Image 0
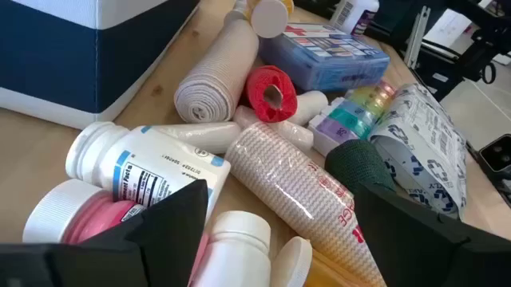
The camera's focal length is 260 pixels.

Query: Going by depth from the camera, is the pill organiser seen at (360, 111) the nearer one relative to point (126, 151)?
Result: No
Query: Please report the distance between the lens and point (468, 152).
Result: Approximately 390 millimetres
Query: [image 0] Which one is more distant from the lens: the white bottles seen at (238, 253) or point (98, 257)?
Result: The white bottles seen at (238, 253)
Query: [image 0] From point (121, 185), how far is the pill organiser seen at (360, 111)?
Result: Approximately 267 millimetres
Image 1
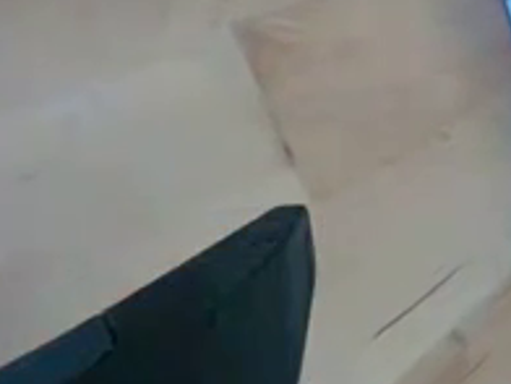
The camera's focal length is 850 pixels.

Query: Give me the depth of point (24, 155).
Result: Approximately 163 millimetres
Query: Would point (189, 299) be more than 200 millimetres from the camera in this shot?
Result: No
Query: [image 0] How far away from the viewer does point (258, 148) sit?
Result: Approximately 197 millimetres
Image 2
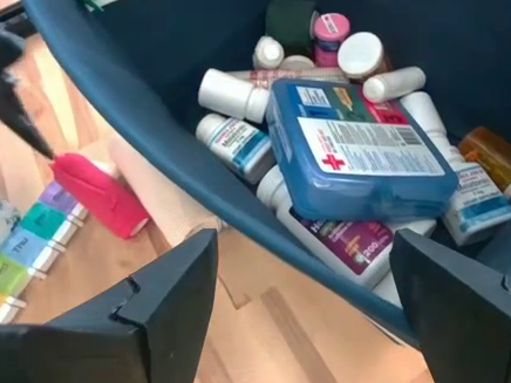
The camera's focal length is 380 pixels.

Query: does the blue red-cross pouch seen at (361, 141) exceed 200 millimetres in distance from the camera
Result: Yes
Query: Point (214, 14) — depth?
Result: Approximately 399 millimetres
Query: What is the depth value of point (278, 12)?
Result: Approximately 419 millimetres
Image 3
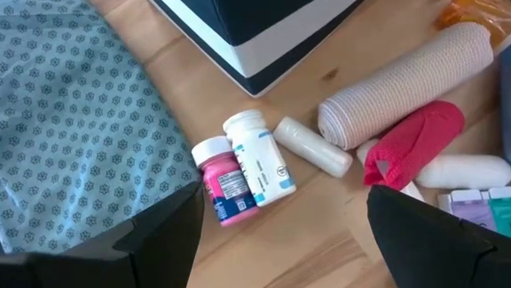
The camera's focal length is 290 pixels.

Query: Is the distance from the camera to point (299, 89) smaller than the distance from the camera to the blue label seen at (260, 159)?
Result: No
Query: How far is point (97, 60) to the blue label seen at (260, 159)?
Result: Approximately 208 millimetres
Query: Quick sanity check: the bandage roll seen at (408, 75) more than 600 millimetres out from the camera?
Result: No
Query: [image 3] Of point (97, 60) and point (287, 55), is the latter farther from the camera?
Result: No
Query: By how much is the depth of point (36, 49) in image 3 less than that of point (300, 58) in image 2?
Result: 117 millimetres
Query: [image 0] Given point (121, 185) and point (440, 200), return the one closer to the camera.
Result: Point (121, 185)
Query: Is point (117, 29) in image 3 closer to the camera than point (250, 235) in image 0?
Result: No
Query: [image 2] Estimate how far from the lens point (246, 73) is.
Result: Approximately 425 millimetres
